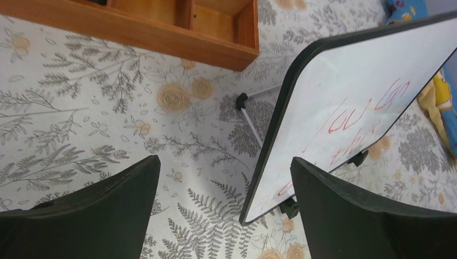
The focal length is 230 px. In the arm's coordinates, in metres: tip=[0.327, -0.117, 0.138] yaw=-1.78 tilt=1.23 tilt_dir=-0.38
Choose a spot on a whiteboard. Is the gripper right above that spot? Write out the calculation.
Whiteboard: pixel (357, 76)
Going straight down, the gripper lands at: (180, 180)
Gap right in the image ~ 0.083 m
Gap up in the image ~ 0.061 m
Image right, in the arm's axes = (cos(yaw), sin(yaw)) = (cos(-1.78), sin(-1.78)) = (-0.208, -0.978)
Image up, in the arm's axes = (-sin(yaw), cos(yaw)) = (0.978, -0.208)
Move = gap right * image right + gap up * image up = 0.083 * (-0.208, -0.978) + 0.061 * (0.978, -0.208) = (0.042, -0.094) m
New position = tip + move = (0.327, -0.117) + (0.042, -0.094) = (0.369, -0.211) m
Length of the move = sqrt(0.042**2 + (-0.094)**2) = 0.103 m
Lined up (within 0.02 m)? 0.103 >= 0.02, so no
